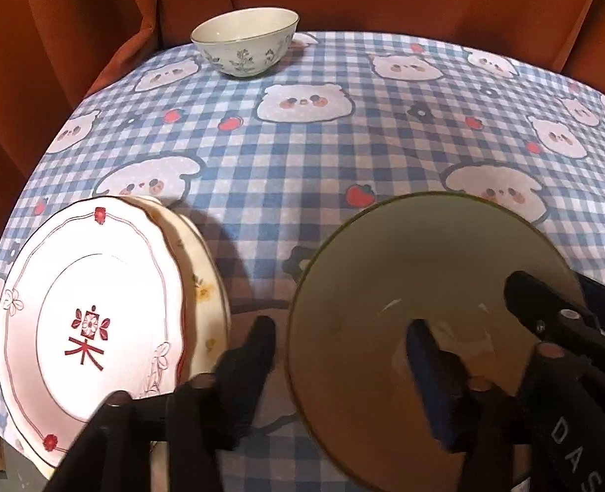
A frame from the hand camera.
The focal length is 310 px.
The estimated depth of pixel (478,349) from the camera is 5 inches.
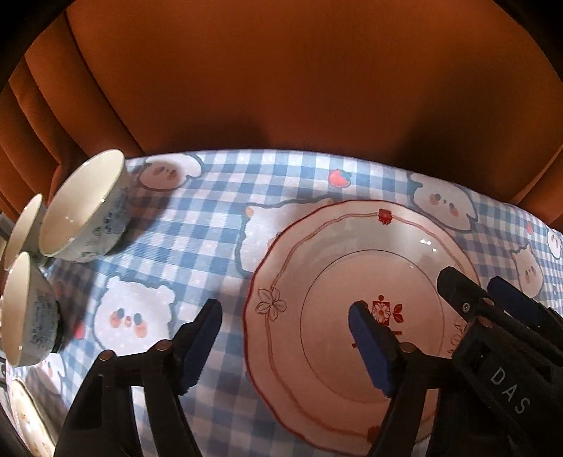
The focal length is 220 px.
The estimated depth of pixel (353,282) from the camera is 6 inches.
